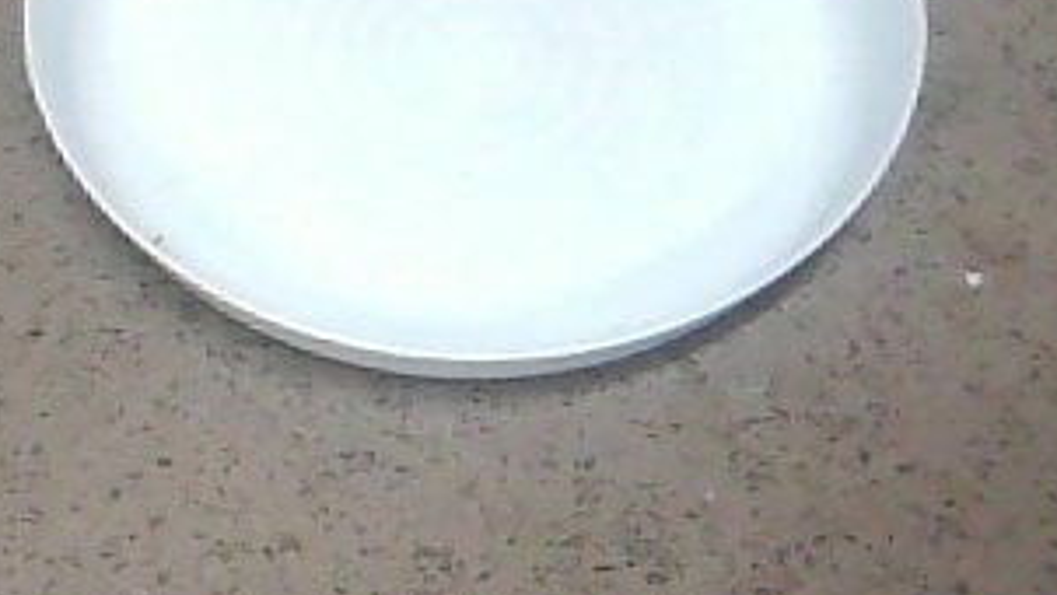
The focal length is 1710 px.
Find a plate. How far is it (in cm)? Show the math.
Position in the image: (470, 64)
Edges: (29, 63), (922, 63)
Apparent size = 922 - 29 = 893 px
Actual size: about 18.0 cm
Distance = focal length * actual size / apparent size = 1710 * 18.0 / 893 = 34.5 cm
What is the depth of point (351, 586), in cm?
31.1
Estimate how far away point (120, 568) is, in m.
0.313
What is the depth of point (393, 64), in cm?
36.5
